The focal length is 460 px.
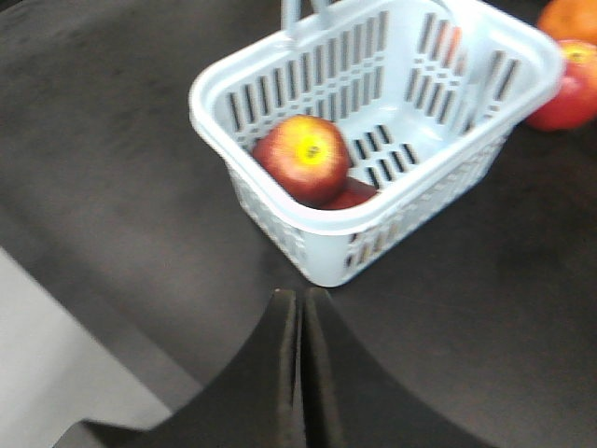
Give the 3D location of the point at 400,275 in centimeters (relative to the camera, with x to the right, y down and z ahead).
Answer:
(9.5, 5.4, 42.2)

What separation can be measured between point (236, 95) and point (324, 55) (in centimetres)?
9.8

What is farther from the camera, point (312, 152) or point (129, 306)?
point (129, 306)

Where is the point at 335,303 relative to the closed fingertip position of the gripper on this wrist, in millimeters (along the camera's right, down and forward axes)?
(34, 47, 290)

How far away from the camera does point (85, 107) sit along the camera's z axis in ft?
1.915

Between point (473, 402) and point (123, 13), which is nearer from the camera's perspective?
point (473, 402)

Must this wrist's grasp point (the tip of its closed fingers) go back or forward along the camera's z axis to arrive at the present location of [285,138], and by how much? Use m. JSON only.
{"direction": "forward", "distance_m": 0.221}

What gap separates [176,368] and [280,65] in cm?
26.1

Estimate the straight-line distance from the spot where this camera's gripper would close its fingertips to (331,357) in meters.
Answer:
0.037

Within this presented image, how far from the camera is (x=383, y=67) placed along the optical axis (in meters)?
0.488

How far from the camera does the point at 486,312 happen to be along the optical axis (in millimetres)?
403

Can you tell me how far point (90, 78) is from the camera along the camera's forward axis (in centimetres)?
62.0

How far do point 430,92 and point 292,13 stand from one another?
0.203 m

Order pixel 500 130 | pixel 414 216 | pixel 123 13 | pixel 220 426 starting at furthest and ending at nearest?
1. pixel 123 13
2. pixel 414 216
3. pixel 500 130
4. pixel 220 426

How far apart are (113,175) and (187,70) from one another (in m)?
0.199

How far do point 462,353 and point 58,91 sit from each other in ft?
1.823

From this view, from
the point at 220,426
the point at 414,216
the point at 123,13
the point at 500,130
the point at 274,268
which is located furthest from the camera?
the point at 123,13

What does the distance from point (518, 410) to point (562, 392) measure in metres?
0.040

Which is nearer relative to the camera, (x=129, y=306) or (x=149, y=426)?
(x=149, y=426)

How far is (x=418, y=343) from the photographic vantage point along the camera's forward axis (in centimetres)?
39.0

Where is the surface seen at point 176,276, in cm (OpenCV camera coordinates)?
(-11.1, 5.5, 42.9)

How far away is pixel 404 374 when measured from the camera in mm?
374

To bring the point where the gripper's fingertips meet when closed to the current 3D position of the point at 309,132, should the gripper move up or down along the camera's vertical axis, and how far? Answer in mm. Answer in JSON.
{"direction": "up", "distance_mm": 93}

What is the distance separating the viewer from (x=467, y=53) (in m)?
0.431

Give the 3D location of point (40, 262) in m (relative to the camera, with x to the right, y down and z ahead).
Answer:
(-0.238, 0.042, 0.434)

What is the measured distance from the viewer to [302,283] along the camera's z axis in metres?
0.425

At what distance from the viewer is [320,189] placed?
34.2cm
